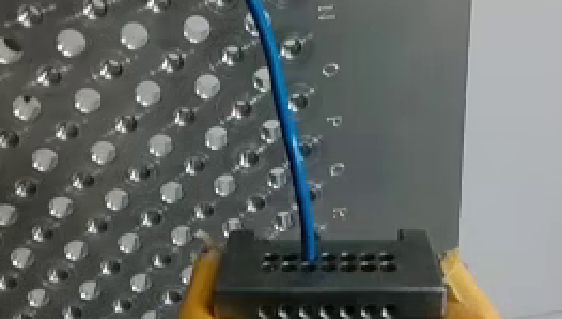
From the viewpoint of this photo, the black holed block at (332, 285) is 11.1 centimeters away.
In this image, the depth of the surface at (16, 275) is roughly 25.4 centimeters.
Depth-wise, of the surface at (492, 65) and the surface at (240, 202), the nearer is the surface at (240, 202).
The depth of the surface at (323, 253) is 12.1 centimeters.
